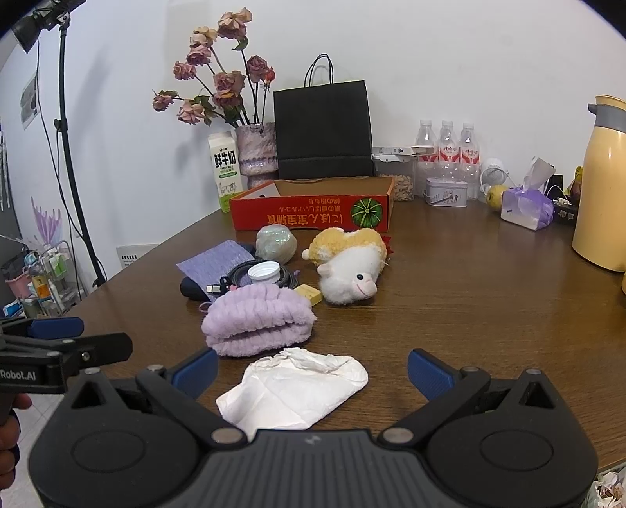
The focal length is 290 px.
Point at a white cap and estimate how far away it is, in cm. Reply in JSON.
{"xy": [265, 272], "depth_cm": 35.7}
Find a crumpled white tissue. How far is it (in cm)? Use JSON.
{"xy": [294, 391], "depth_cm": 20.8}
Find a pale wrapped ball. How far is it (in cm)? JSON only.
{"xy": [276, 243], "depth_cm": 40.2}
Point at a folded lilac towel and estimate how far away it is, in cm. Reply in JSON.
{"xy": [260, 326], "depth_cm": 24.6}
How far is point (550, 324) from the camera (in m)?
0.243
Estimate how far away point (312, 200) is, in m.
0.528
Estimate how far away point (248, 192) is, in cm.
65.1
